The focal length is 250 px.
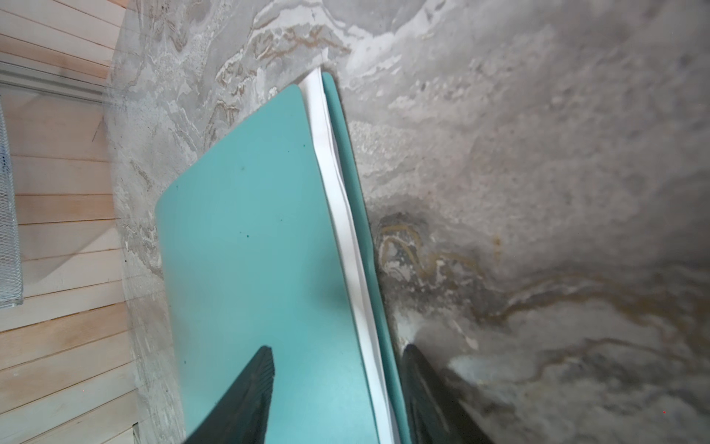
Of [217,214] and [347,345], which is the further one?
[217,214]

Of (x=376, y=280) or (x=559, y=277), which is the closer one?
(x=559, y=277)

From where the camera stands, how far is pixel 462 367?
0.263ft

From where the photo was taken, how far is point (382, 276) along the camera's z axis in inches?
3.84

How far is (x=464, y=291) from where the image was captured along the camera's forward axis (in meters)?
0.08

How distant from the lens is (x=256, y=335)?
0.497 ft

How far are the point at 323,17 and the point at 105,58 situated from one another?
0.61 m

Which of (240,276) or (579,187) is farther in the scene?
(240,276)

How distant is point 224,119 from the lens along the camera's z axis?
0.582 ft

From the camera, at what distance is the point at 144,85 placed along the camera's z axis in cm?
31.0

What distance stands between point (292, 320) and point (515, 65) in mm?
130

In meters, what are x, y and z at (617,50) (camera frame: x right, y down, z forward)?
(0.064, -0.036, 0.056)

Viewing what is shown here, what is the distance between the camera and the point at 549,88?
0.210ft

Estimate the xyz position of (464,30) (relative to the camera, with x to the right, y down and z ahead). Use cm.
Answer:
(3.8, -5.3, 7.4)

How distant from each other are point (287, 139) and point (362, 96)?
4.4 centimetres

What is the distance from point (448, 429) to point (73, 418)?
820 mm

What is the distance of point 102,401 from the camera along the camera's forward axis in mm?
556

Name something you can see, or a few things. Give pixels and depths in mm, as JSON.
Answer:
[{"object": "files", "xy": [340, 215], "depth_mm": 105}]
